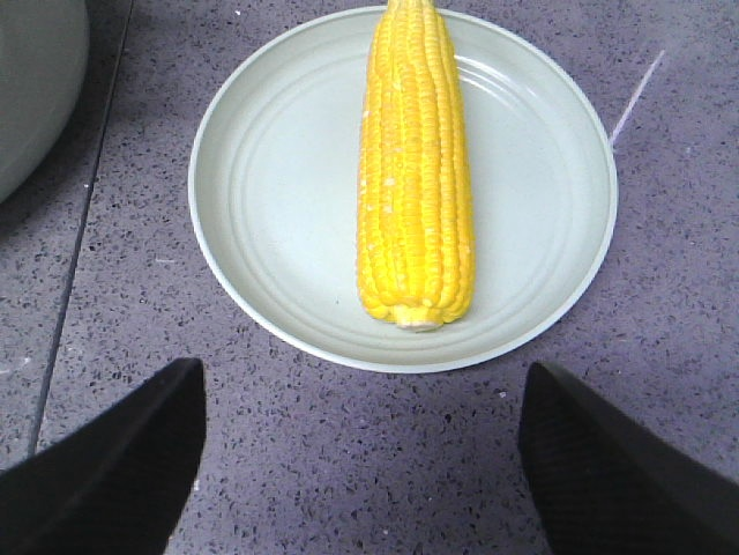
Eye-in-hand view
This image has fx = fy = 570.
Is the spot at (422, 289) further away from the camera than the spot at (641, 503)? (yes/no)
Yes
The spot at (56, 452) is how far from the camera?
3 inches
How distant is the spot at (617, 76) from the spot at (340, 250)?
7 inches
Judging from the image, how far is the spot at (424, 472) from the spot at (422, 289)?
3 inches
